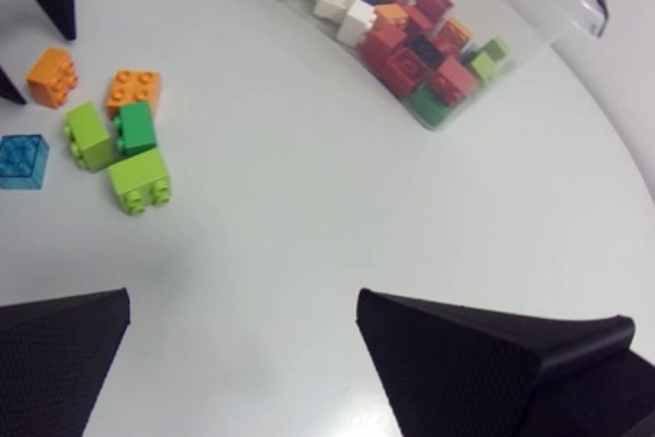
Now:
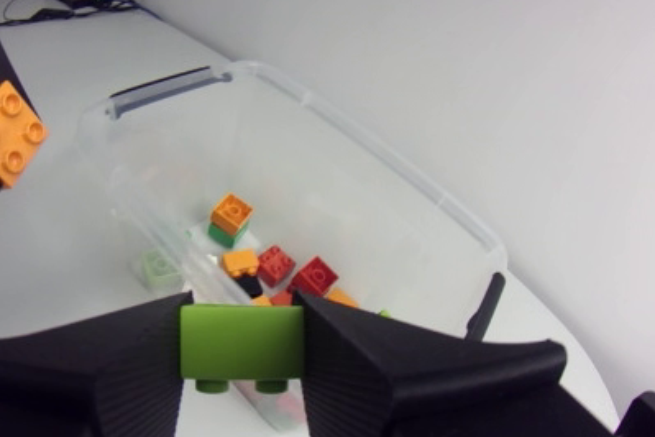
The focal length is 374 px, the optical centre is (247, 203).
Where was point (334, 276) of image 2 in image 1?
[449, 4]
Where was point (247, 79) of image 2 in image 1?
out of view
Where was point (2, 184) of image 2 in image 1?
moved
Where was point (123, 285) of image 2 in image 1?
out of view
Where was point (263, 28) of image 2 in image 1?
out of view
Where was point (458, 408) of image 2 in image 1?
on the gripper
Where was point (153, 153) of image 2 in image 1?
out of view
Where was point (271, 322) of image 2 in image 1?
moved
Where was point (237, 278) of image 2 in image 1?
out of view
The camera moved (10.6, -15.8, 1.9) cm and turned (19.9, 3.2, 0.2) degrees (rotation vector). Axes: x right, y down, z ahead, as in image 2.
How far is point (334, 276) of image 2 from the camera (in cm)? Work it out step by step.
Same point in image 1: (449, 4)
Lens distortion: too large to triangulate
Depth ≈ 34.9 cm
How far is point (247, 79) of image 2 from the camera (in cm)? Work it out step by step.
Same point in image 1: out of view, so can't triangulate
Depth ≈ 33.1 cm
